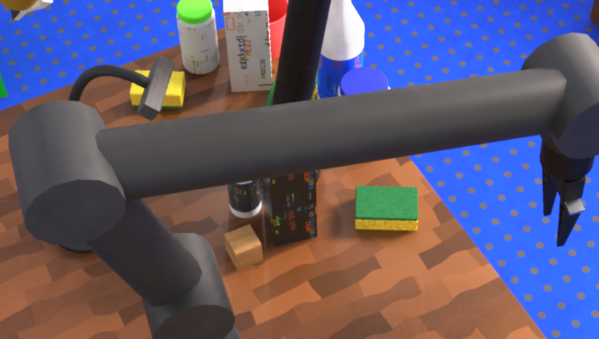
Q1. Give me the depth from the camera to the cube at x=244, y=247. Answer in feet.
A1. Roughly 5.6 ft

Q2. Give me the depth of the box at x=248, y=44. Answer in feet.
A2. Roughly 6.2 ft

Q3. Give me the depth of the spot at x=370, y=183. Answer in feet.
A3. Roughly 6.0 ft

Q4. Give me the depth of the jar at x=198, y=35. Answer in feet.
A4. Roughly 6.3 ft

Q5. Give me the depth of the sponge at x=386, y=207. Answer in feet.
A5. Roughly 5.8 ft

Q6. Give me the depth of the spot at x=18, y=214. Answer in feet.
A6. Roughly 6.0 ft

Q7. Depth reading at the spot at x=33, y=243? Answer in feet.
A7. Roughly 5.8 ft

